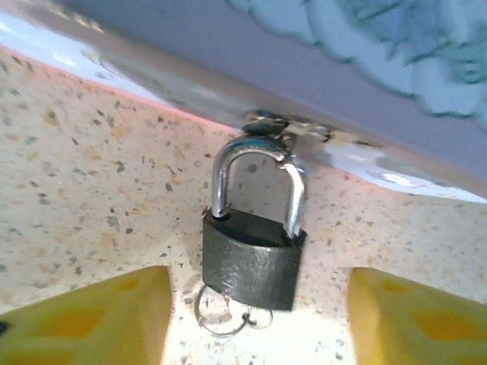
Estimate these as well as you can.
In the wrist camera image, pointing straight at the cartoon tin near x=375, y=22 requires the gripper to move up.
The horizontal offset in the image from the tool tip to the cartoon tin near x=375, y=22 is 0.020 m right.
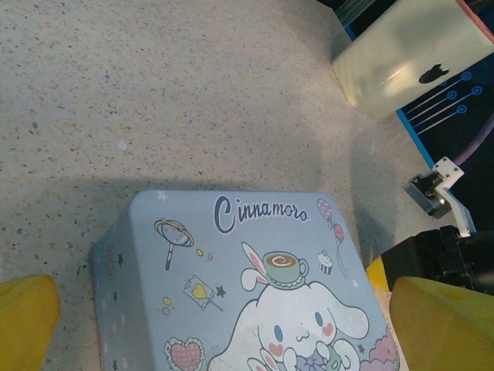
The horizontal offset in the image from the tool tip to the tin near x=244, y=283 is 0.012 m right.
